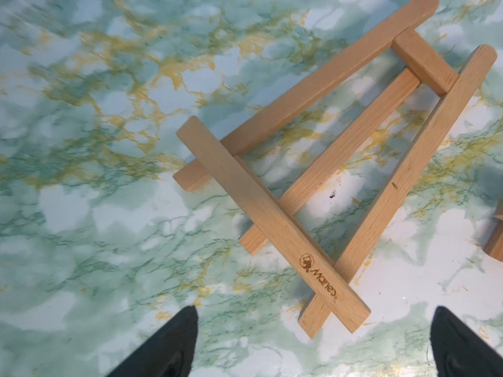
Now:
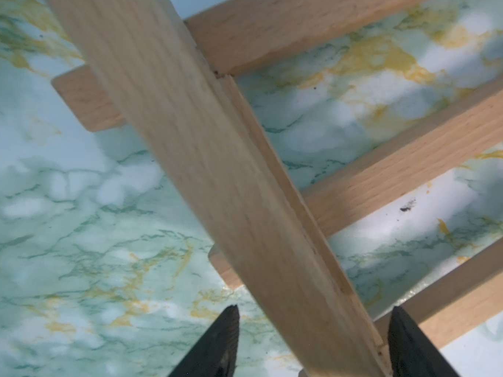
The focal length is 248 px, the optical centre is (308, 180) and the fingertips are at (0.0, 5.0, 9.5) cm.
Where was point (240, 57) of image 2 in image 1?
[240, 148]
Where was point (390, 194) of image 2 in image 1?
[314, 185]
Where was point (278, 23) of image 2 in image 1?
[251, 133]
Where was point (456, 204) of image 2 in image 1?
[357, 187]
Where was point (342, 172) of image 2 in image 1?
[292, 184]
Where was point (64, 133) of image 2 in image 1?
[170, 202]
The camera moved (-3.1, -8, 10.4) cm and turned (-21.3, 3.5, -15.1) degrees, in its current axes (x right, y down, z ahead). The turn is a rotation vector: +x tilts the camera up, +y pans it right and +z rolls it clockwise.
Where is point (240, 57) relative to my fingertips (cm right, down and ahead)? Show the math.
In image 1: (240, 148)
Lens distortion: small, but non-square pixels can throw off triangulation
Depth by eye: about 7.9 cm
Right of the camera: about -2.2 cm
Down from the camera: about -3.7 cm
Offset = (right, down, depth) - fingertips = (-2.2, -3.7, 7.9) - (0.0, 5.0, 9.5) = (-2.2, -8.7, -1.6) cm
Is that point where the fingertips would close? no
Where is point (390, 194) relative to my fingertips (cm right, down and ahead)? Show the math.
In image 1: (314, 185)
Lens distortion: small
With the camera's turn undone = (314, 185) rotated by (21.3, -3.5, 15.1) degrees = (310, 90)
Disparity in y = 90 - 194 = -104 px
Pixels from centre = 90 - 180 = -90 px
Depth = (focal length * move down - pixels from centre * move ahead) / disparity = (248 * (-8) - (-90) * 10.4) / (-104) = (-1984 - (-936)) / (-104) = -1048 / (-104) = 10.1 cm
Right of the camera = (x - centre x) * depth / focal length = (390 - 308) * 10.1 / 248 = 3.3 cm
Down from the camera = (y - centre y) * depth / focal length = (194 - 180) * 10.1 / 248 = 0.6 cm
Offset = (right, down, depth) - fingertips = (3.3, 0.6, 10.1) - (0.0, 5.0, 9.5) = (3.3, -4.4, 0.6) cm
Is that point where the fingertips would close? no
